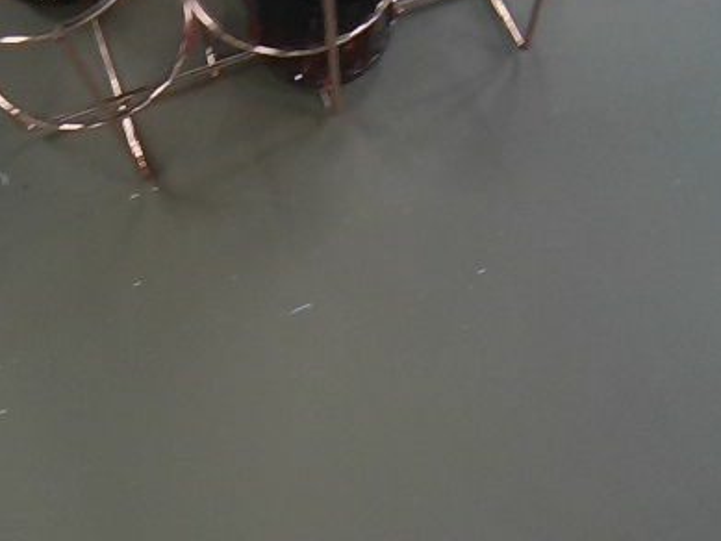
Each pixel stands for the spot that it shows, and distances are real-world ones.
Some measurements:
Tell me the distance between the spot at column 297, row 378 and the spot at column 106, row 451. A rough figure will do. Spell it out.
eight centimetres

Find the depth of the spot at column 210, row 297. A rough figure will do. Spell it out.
thirty-six centimetres

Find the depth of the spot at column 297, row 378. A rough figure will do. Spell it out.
thirty-five centimetres

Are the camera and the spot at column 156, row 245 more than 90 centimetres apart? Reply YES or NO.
NO

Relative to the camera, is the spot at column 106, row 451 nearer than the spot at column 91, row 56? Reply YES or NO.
YES

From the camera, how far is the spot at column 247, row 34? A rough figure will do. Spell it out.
thirty-six centimetres

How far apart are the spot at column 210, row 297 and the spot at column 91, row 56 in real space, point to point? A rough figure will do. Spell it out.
thirteen centimetres

